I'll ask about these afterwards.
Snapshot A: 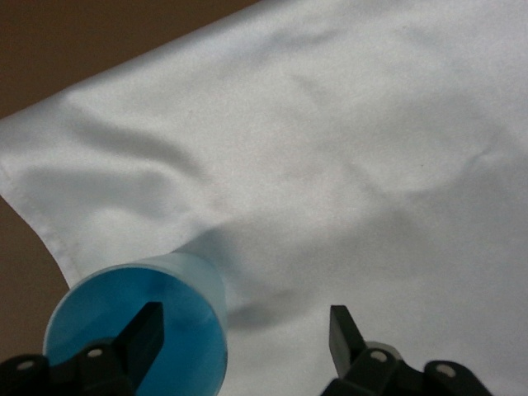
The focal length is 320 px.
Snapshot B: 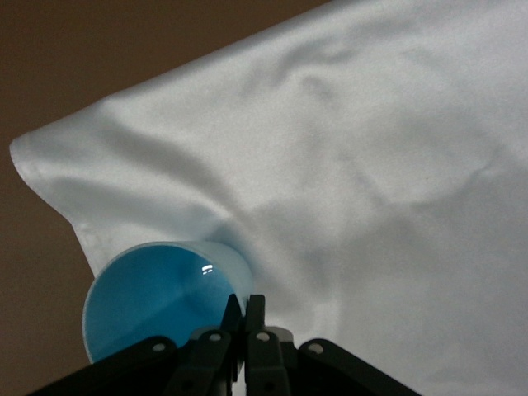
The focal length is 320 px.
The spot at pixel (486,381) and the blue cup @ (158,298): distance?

22.7 cm

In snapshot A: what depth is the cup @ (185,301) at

21.5 cm

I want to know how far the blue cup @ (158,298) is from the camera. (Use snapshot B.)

19.9 cm

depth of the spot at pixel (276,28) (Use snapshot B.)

21.3 cm

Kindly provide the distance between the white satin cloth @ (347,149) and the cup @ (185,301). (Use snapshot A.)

14.6 cm

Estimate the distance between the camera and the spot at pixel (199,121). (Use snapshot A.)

20.4 cm

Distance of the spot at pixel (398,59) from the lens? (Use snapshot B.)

20.8 cm

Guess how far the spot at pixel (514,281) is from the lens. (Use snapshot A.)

20.2 cm

